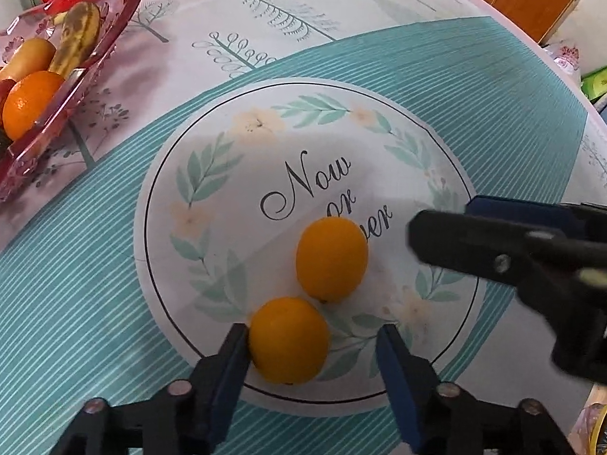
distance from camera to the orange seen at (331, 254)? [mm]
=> The orange seen at (331, 254) is at a depth of 120 millimeters.
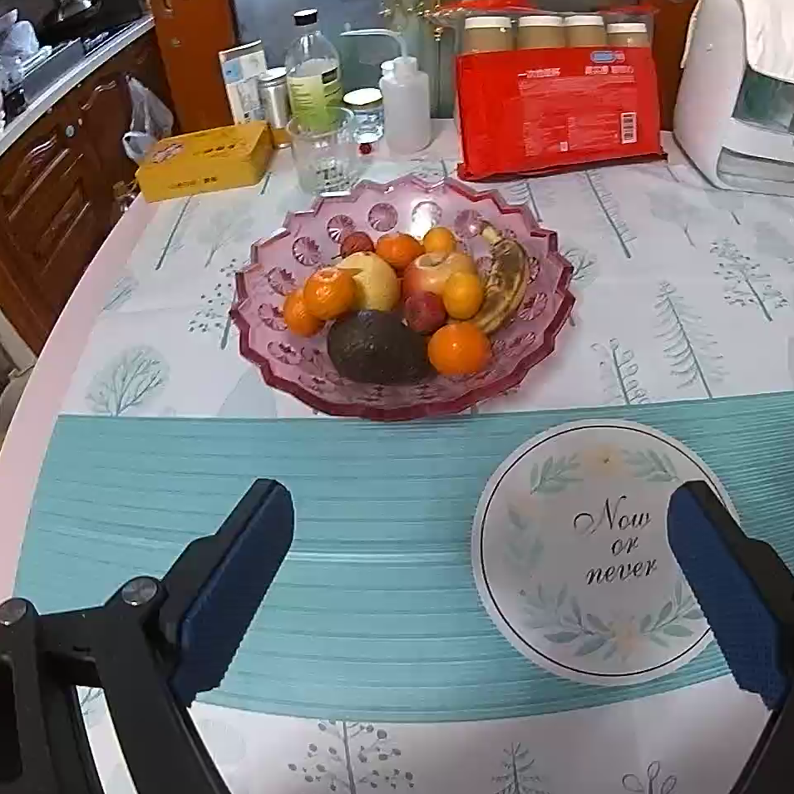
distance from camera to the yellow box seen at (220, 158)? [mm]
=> The yellow box seen at (220, 158) is at a depth of 568 millimeters.
